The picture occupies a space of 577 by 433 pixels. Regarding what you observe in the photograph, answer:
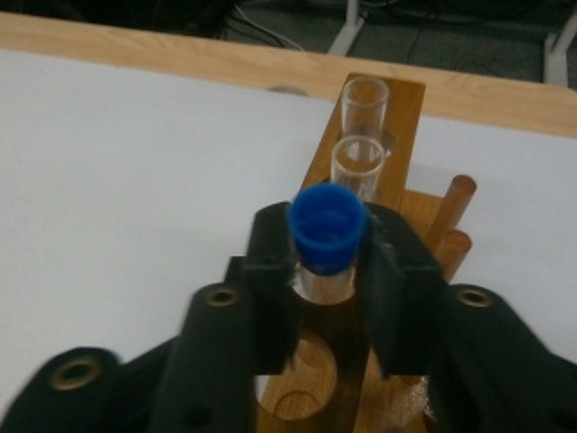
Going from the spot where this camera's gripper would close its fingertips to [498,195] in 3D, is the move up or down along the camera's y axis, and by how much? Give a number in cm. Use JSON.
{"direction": "up", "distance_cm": 2.1}

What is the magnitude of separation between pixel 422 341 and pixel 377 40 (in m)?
1.660

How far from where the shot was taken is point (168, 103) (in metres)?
0.313

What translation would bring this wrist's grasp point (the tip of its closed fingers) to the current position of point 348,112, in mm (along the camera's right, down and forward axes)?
(12, -43, 19)

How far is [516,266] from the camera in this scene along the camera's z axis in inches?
8.31

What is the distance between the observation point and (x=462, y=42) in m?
1.510

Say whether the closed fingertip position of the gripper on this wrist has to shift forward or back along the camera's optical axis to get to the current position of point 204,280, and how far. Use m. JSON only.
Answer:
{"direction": "forward", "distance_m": 0.101}

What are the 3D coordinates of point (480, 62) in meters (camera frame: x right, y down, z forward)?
(0.702, -0.564, 1.429)

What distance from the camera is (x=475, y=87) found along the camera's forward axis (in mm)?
341

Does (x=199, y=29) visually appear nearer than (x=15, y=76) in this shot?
No

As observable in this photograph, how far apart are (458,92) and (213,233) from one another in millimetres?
248

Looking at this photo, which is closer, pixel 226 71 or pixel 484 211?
pixel 484 211

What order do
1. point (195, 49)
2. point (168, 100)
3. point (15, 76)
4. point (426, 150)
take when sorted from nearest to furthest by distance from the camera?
point (426, 150)
point (168, 100)
point (15, 76)
point (195, 49)

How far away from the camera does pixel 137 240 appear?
9.11 inches

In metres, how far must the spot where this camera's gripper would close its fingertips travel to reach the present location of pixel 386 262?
0.037

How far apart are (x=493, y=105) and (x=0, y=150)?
38.8cm

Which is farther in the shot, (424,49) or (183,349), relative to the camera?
(424,49)

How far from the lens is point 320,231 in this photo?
0.289 feet

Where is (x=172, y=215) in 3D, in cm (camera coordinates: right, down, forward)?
(-7.2, -0.1, 24.3)

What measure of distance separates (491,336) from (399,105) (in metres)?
0.122

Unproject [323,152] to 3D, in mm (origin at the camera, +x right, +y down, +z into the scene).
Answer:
(13, -24, 150)

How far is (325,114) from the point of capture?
296mm

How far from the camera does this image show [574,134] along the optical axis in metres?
0.300

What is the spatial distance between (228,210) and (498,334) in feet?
0.646

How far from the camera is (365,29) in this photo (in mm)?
1589

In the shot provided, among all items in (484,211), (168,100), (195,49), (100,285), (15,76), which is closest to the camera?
(100,285)

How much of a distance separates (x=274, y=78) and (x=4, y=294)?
0.884 feet
